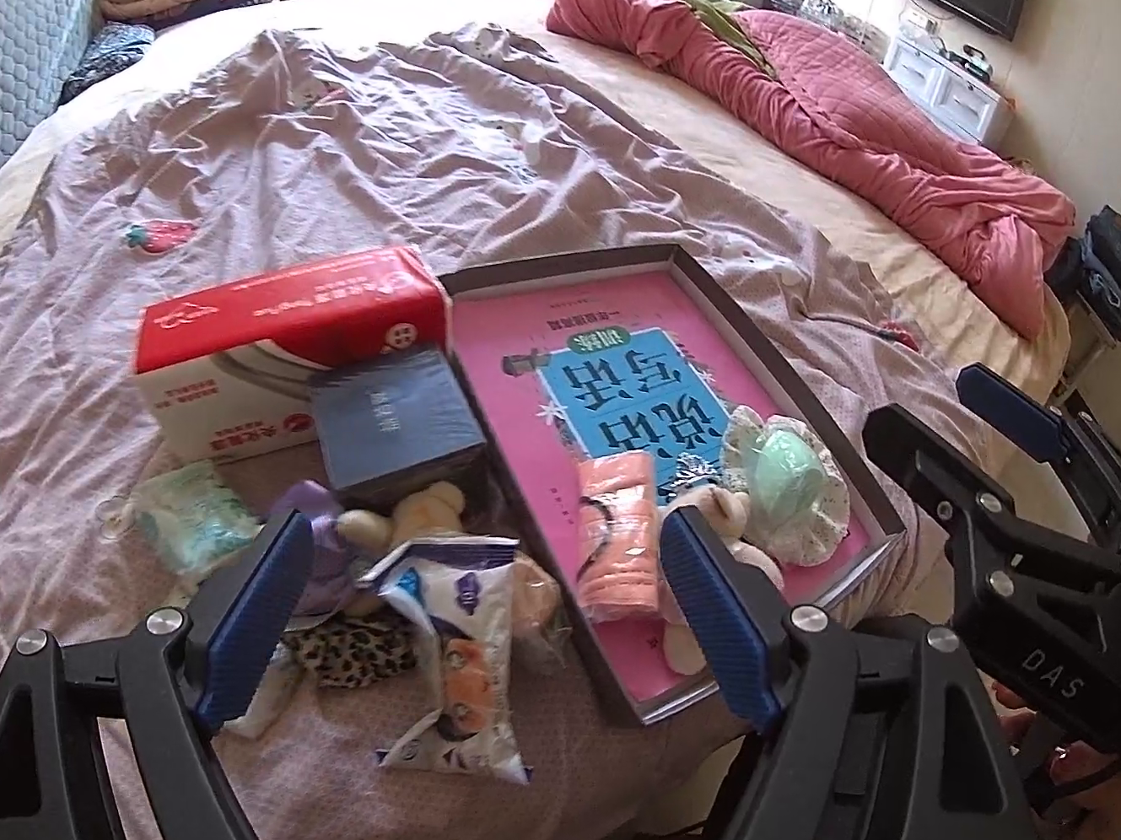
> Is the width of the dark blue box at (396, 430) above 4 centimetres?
yes
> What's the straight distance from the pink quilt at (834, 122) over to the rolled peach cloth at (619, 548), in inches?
33.8 inches
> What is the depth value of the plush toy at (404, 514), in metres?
0.233 metres
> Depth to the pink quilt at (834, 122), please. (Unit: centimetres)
67.1 centimetres
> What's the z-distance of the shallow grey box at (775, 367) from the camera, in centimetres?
34.9 centimetres
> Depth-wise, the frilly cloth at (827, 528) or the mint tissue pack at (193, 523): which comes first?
the mint tissue pack
